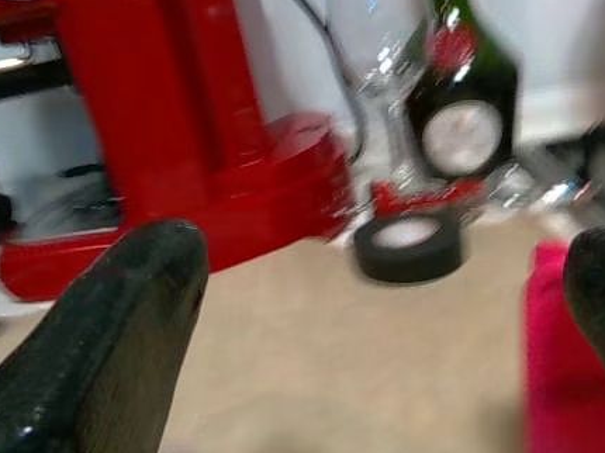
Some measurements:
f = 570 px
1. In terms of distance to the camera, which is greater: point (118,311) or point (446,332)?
point (446,332)
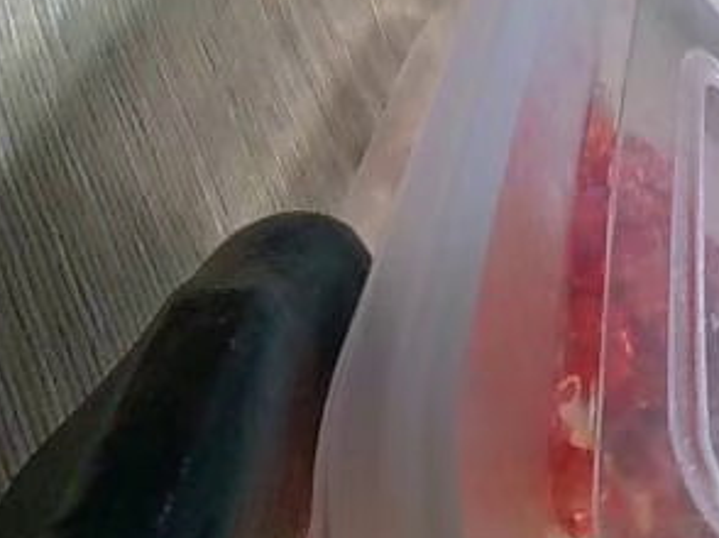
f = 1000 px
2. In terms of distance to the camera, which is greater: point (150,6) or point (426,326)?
point (150,6)
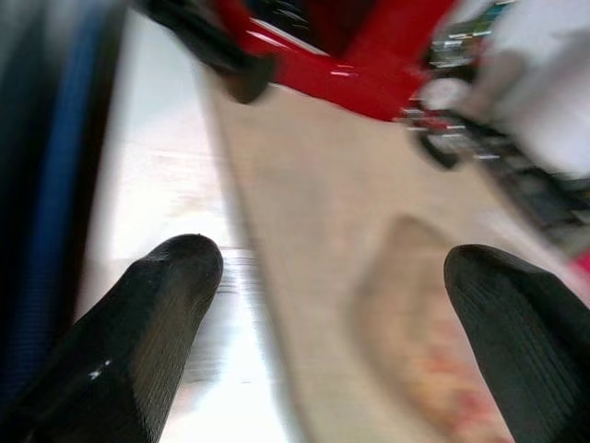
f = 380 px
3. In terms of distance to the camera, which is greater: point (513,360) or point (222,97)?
point (222,97)
